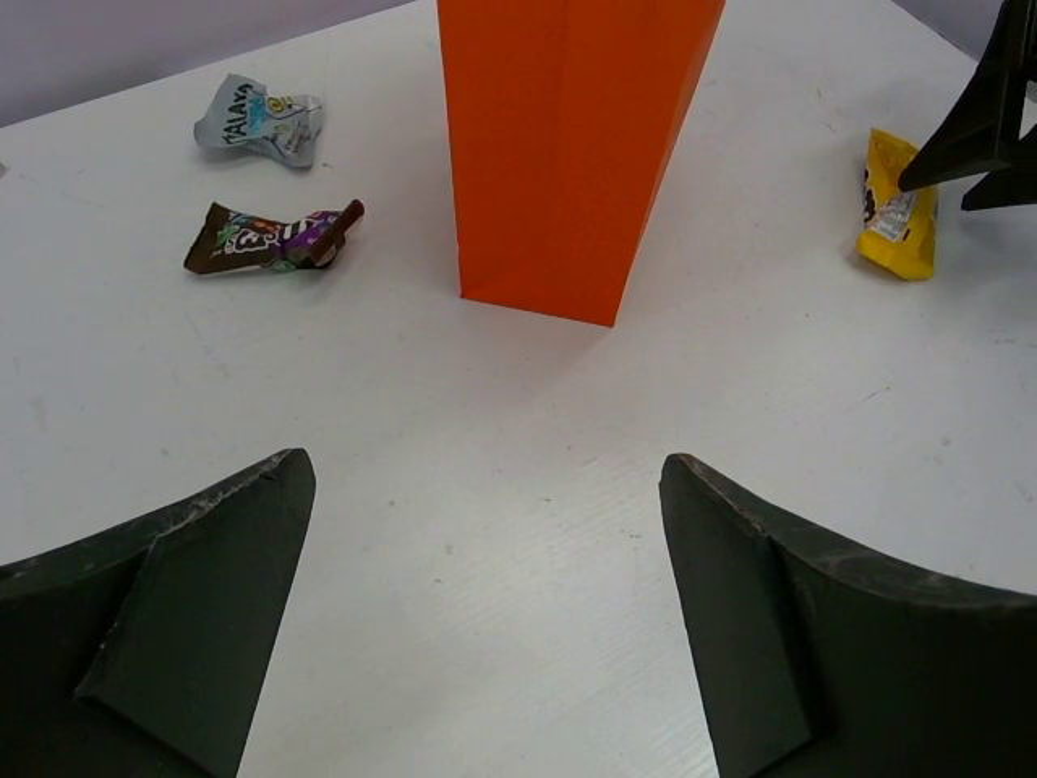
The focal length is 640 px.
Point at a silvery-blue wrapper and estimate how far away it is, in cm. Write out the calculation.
Location: (279, 128)
Opposite edges: (209, 108), (318, 134)
Apparent size = √((318 - 209)² + (134 - 108)²) = 112 px
Actual size ≈ 8.9 cm
Depth = focal length · actual size / apparent size = 640 · 8.9 / 112 = 50.9 cm
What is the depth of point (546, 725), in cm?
33.5
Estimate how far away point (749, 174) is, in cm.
52.3
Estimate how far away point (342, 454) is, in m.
0.403
